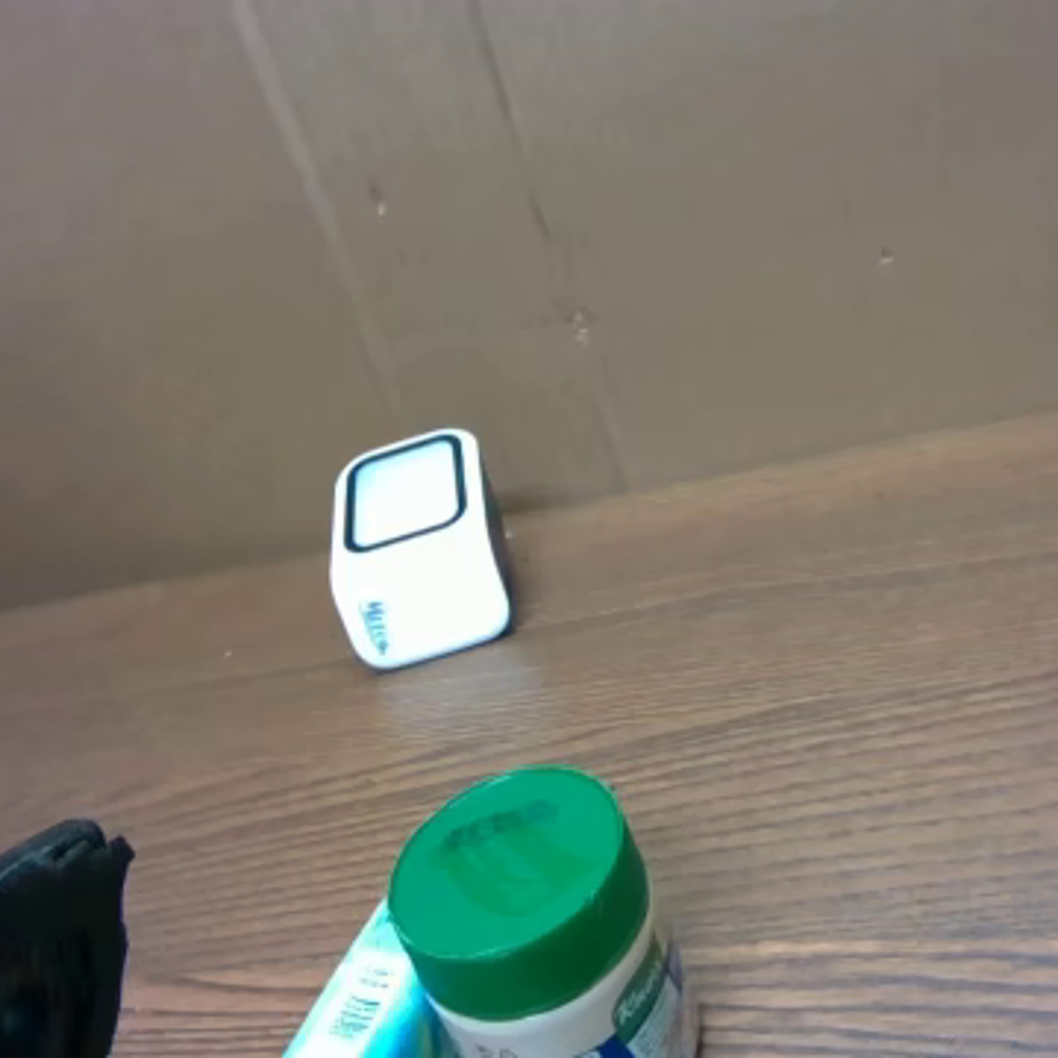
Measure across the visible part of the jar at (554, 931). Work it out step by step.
Real span ~ 6.0 cm
Edges: (422, 983), (650, 895)
Span in pixels = sqrt((650 - 422)**2 + (983 - 895)**2) = 244 px
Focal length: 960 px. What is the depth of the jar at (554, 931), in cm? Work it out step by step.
Depth = focal length * real span / span in pixels = 960 * 6.0 / 244 = 23.6 cm
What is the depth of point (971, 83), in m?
0.51
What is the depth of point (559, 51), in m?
0.54
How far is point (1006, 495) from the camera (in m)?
0.51
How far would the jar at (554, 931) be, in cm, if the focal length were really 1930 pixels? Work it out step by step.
Depth = focal length * real span / span in pixels = 1930 * 6.0 / 244 = 47.5 cm
